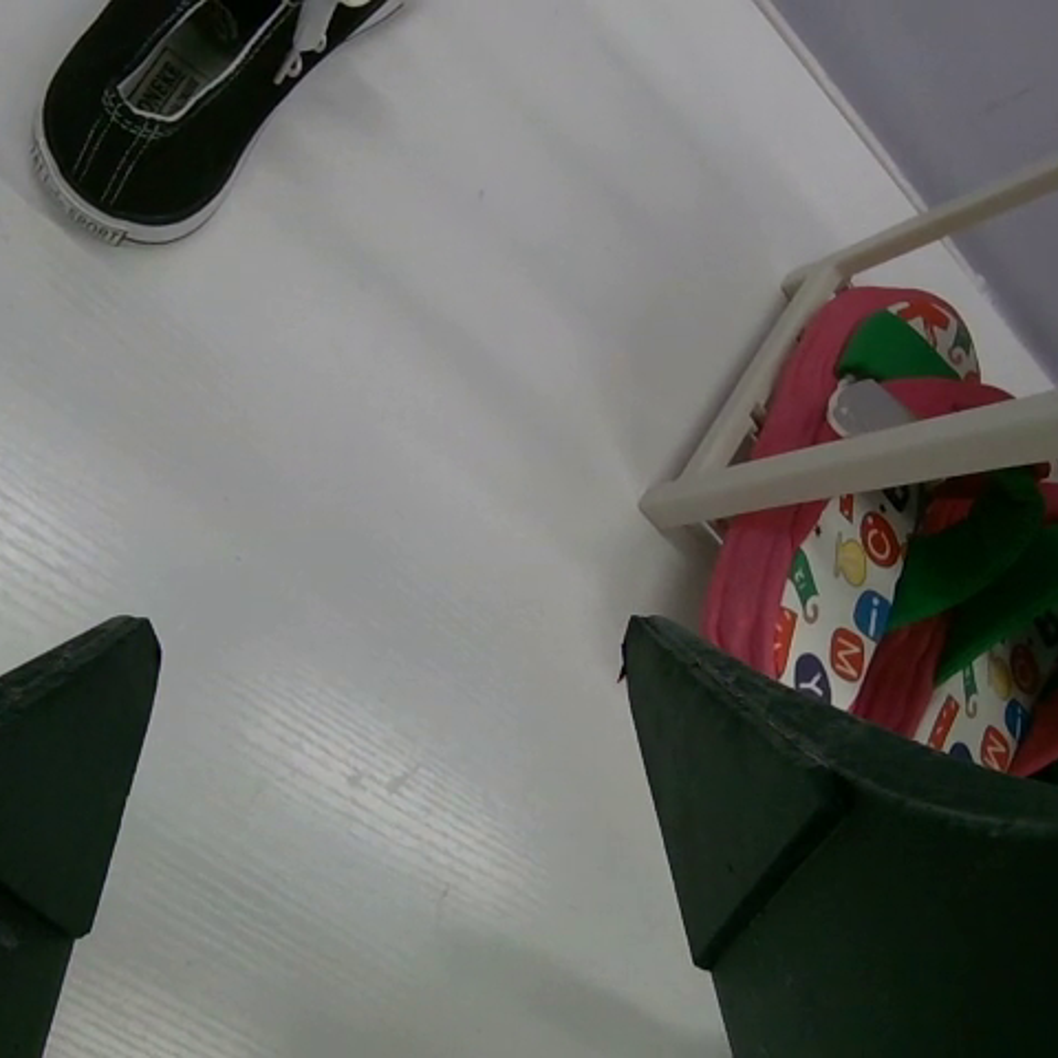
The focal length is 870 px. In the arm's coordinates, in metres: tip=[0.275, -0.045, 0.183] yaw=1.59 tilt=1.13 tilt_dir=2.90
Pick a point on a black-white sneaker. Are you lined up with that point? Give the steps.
Black-white sneaker: pixel (164, 93)
Spot straight below the gripper: (167, 665)
Gap right in the image ≈ -0.025 m
Gap up in the image ≈ 0.164 m
Image right, in the arm's axes = (cos(yaw), sin(yaw)) = (cos(1.59), sin(1.59)) = (-0.019, 1.000)
Image up, in the arm's axes = (-sin(yaw), cos(yaw)) = (-1.000, -0.019)
Move = gap right * image right + gap up * image up = -0.025 * (-0.019, 1.000) + 0.164 * (-1.000, -0.019) = (-0.164, -0.028) m
New position = tip + move = (0.275, -0.045) + (-0.164, -0.028) = (0.111, -0.073) m
Length of the move = sqrt((-0.164)^2 + (-0.028)^2) = 0.166 m
Lined up (within 0.02 m)? 0.166 >= 0.02, so no
